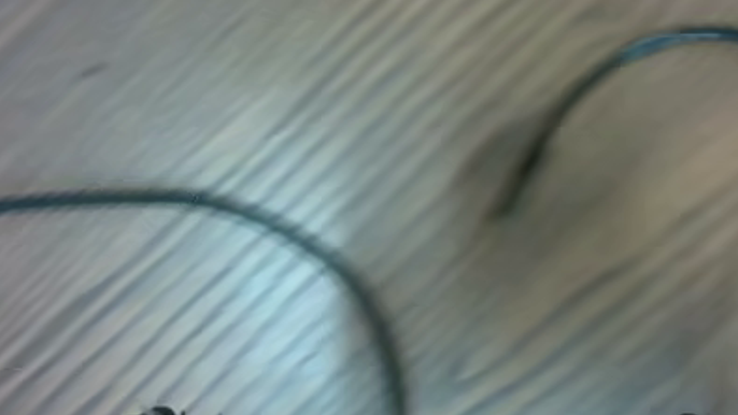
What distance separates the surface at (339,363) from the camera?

~23.4 cm

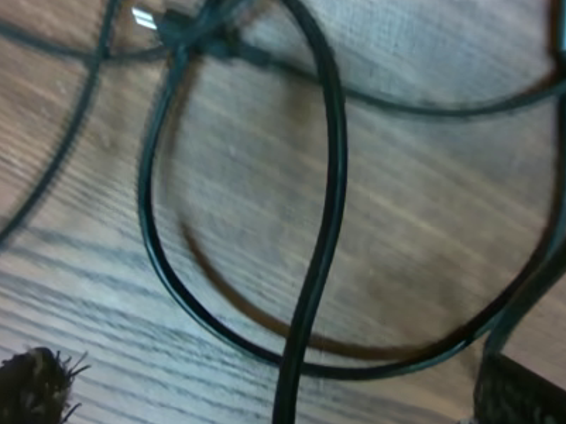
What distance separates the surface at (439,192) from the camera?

~15.0 cm

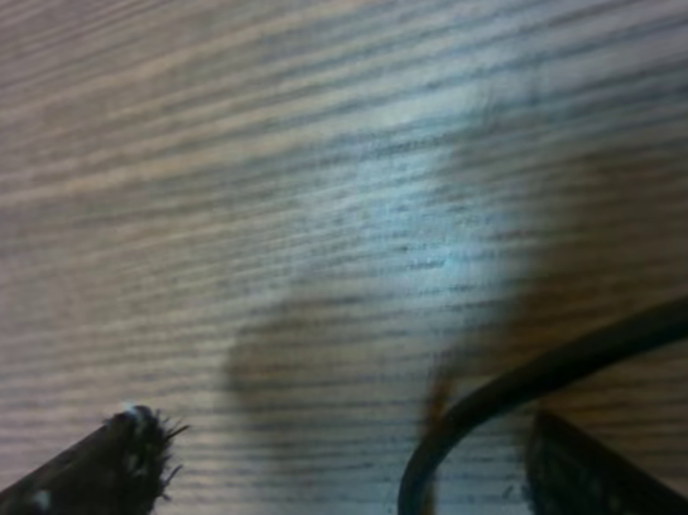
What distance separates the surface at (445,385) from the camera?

~10.4 cm

